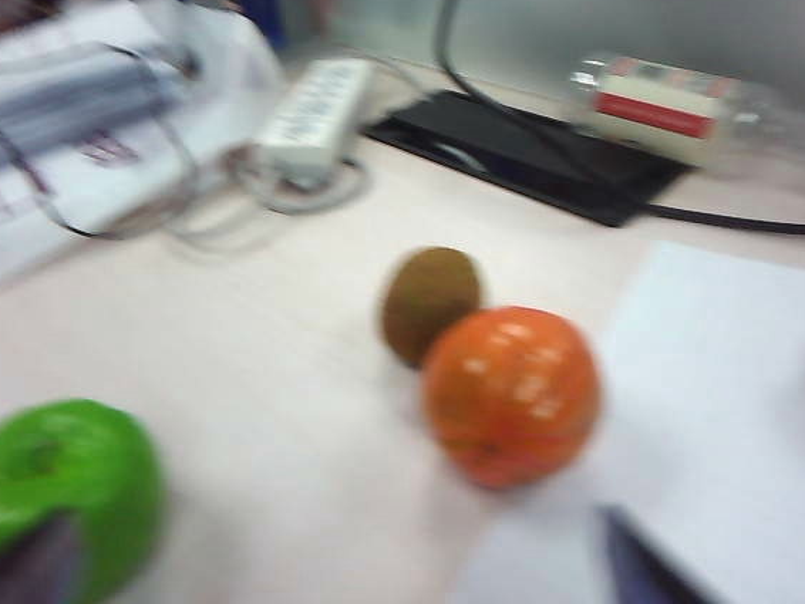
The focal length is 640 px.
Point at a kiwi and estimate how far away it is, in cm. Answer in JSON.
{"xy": [434, 290], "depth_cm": 33.4}
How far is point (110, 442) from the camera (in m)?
0.25
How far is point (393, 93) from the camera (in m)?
0.65
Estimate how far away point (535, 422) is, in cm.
24.3
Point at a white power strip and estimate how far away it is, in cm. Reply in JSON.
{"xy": [305, 138], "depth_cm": 49.8}
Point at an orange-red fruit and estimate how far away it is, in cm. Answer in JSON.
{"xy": [509, 375], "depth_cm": 24.8}
